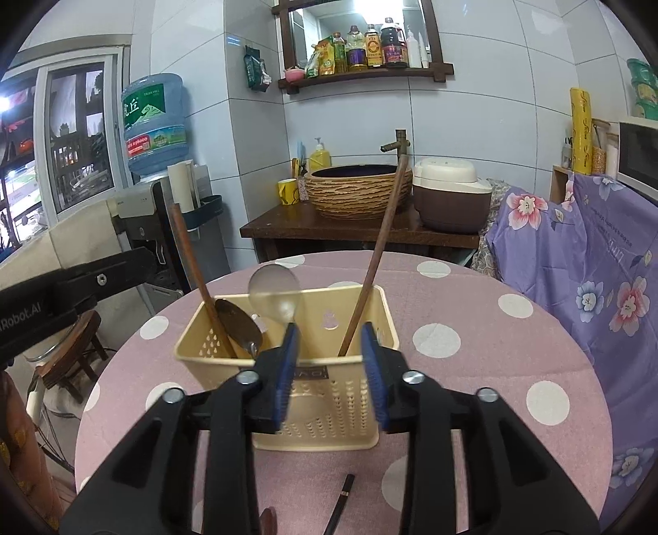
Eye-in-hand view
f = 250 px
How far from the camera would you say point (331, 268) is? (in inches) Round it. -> 21 inches
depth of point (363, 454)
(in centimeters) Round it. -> 19 centimeters
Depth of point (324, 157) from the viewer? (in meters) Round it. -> 1.05 meters
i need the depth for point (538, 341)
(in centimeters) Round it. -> 27 centimeters
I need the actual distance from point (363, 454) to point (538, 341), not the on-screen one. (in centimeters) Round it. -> 29 centimeters
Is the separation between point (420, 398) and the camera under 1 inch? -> no
